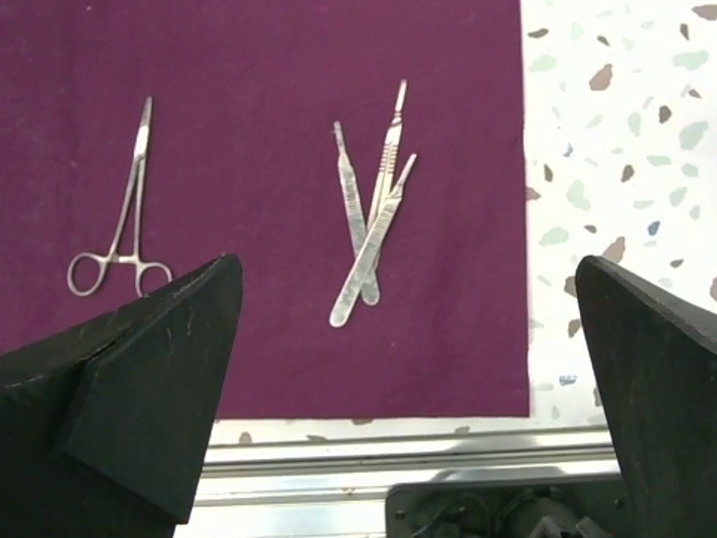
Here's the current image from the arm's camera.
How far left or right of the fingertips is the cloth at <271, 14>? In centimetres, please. left: 9.7 cm
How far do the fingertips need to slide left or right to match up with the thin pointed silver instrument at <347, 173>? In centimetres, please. left: 4.4 cm
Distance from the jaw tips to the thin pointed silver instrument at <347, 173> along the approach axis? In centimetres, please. 18.6 cm
